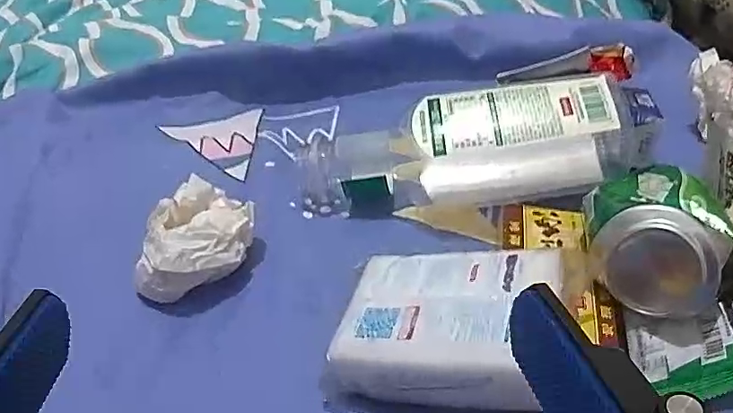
Question: For the green can seen at column 664, row 230 to end up at the crumpled white tissue seen at column 195, row 236, does it shift right or left?
Answer: left

Question: If the fingers spread to 0.1m, is the crumpled white tissue seen at column 195, row 236 too wide for them? Yes or no?
Answer: no

Question: the spot where the green can seen at column 664, row 230 is: what camera-relative move (left/right, up/down, forward/back) gets the white tissue pack seen at column 440, row 329 there? Use m. Positive means right and down and forward.
Answer: [+0.100, -0.035, -0.007]

Question: To get to the crumpled white tissue seen at column 195, row 236, what vertical direction in the photo does the white tissue pack seen at column 440, row 329 need to move in?
Answer: up

